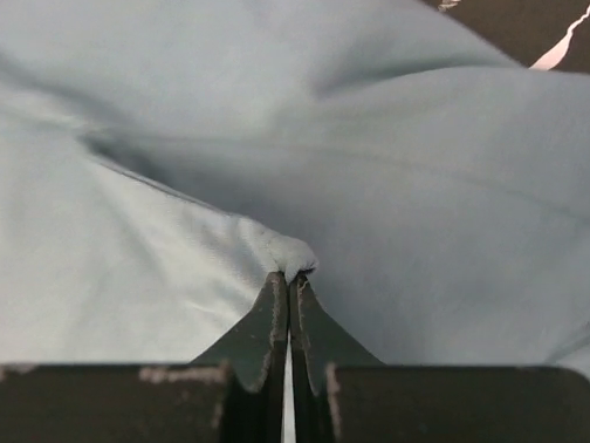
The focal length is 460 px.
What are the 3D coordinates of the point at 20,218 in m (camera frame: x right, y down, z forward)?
(-0.127, -0.001, 0.209)

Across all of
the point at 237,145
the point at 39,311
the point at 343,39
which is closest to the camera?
the point at 343,39

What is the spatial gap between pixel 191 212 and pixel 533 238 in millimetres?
137

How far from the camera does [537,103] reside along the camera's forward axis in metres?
0.17

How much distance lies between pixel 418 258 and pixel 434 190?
2.9cm

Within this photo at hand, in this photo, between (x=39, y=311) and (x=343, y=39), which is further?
(x=39, y=311)

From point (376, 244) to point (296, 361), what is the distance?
0.12 meters

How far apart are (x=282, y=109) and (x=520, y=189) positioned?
3.83 inches

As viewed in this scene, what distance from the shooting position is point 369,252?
0.630ft

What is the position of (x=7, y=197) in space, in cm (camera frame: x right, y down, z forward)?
(-13.2, -1.1, 20.8)

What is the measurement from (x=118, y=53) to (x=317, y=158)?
0.305 feet

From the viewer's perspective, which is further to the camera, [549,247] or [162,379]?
[549,247]

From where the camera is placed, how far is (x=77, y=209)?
0.674ft

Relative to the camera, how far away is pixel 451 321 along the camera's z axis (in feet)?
0.63

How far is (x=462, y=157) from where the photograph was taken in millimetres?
177

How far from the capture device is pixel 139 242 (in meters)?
0.20

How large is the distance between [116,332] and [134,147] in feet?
0.29

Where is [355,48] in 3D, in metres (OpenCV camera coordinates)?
(0.022, -0.063, 0.167)

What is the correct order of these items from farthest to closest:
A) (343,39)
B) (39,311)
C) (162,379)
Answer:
1. (39,311)
2. (343,39)
3. (162,379)

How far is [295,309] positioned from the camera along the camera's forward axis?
0.11 m

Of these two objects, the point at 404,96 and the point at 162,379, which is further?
the point at 404,96

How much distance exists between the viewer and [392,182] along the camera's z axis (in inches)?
7.28

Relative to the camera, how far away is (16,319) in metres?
0.22
